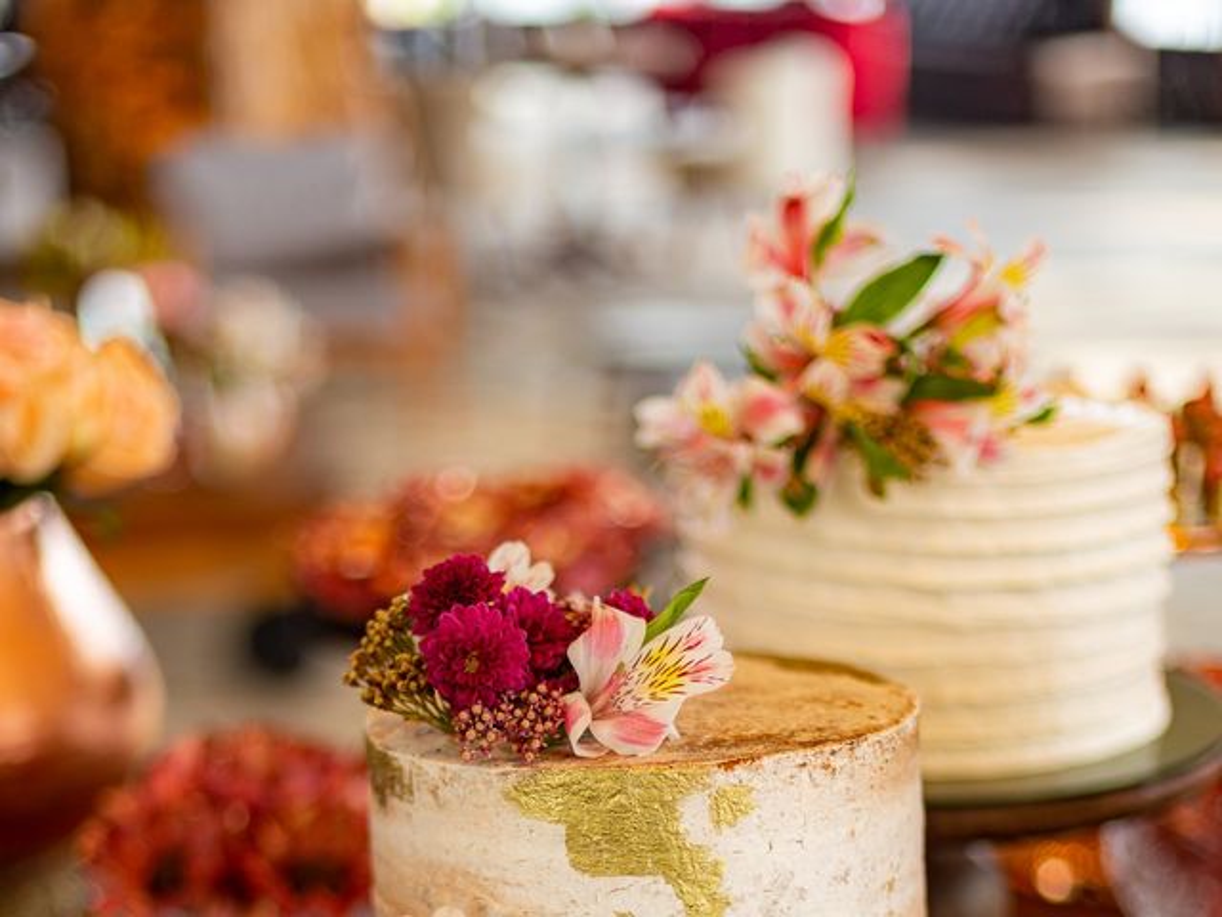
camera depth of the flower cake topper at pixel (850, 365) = 1211 mm
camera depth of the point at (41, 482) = 1402 mm
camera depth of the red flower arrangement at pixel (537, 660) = 985 mm
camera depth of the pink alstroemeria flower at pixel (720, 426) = 1241 mm
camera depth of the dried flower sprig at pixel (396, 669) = 1004 mm
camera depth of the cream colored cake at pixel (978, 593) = 1267 mm
